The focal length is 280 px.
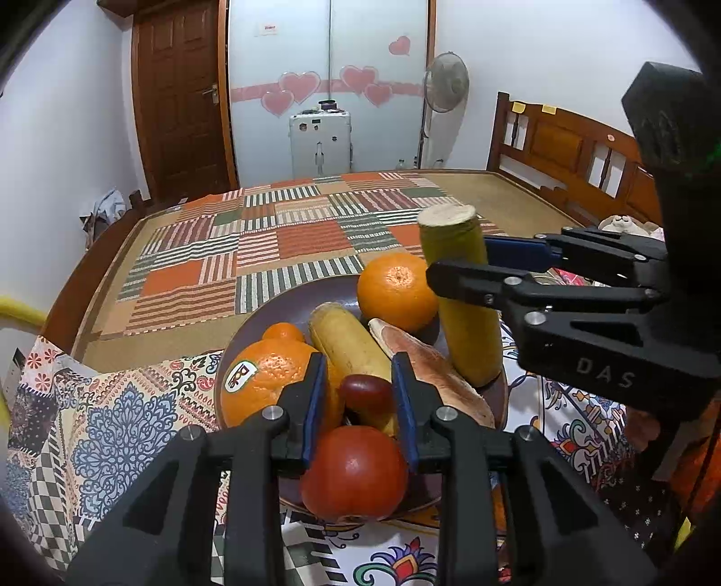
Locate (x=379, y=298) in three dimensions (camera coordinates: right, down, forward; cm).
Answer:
(1.3, 0.5, 19.1)

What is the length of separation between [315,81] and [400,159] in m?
0.922

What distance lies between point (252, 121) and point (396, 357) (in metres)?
1.995

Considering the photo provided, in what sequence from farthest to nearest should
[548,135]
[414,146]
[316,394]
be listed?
1. [414,146]
2. [548,135]
3. [316,394]

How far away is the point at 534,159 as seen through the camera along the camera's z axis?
1.128 metres

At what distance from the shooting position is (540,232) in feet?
2.755

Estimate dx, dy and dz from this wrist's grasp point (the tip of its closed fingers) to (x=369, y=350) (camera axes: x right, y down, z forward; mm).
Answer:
(5, 0, 28)

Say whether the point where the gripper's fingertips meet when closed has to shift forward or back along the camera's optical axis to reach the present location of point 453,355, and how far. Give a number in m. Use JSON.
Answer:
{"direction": "forward", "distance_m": 0.029}

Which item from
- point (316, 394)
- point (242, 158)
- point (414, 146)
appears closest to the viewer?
point (316, 394)

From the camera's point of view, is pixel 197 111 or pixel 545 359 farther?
pixel 197 111

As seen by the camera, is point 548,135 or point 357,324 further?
point 548,135

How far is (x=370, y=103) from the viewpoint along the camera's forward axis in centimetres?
169.3

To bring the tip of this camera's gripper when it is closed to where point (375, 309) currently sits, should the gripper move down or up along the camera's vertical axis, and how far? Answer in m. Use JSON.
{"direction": "up", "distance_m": 0.022}

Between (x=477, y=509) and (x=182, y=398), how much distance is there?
0.213 meters

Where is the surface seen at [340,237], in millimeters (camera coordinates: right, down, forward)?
(-55, -141, 727)

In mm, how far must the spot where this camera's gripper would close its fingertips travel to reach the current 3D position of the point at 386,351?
35

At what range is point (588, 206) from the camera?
2.992 ft

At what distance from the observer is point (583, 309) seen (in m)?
0.075

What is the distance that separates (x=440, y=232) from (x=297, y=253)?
577 millimetres

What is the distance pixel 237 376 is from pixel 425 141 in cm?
212.0

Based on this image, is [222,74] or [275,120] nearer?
[222,74]

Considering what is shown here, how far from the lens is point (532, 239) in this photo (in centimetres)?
13.2

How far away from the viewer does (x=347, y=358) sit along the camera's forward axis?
0.155m

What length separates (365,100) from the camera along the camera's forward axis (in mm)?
1668

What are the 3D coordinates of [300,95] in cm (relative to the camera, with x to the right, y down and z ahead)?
(-41.6, -133.5, 152.3)

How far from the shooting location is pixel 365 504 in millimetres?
84

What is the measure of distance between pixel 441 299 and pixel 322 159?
160.8cm
